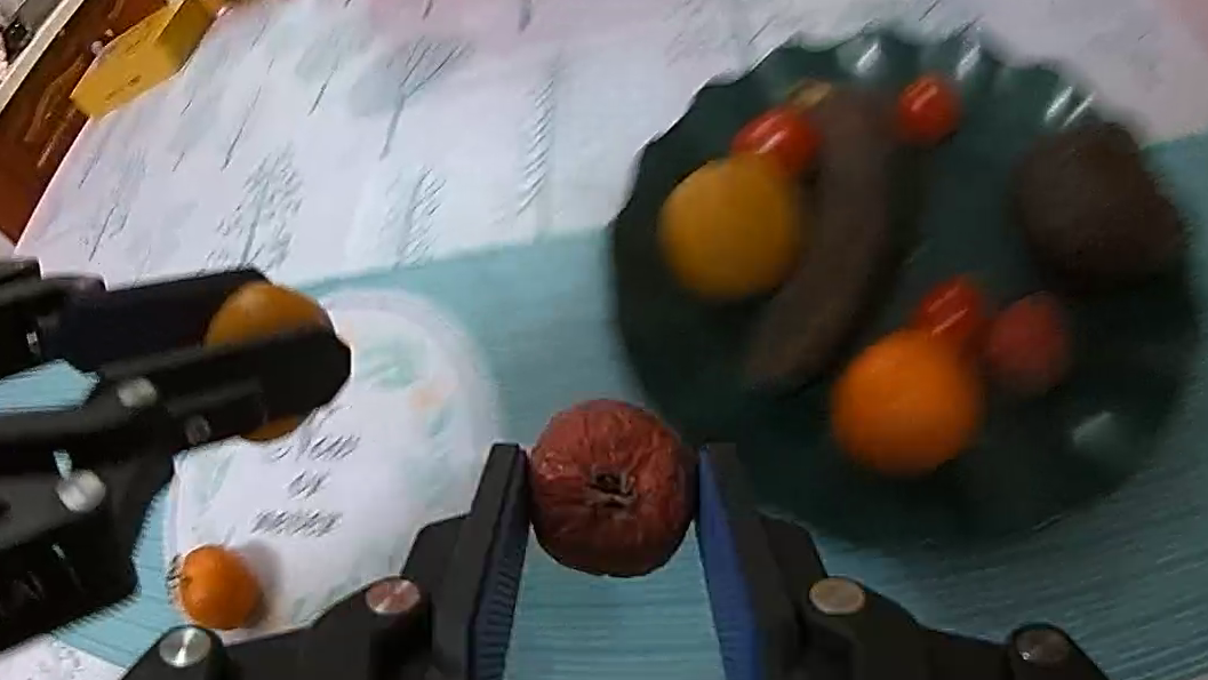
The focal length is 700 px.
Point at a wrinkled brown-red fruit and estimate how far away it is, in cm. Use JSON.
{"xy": [612, 487], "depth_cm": 10.8}
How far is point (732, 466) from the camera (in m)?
0.110
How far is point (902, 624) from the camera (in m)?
0.071
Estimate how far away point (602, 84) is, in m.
0.383
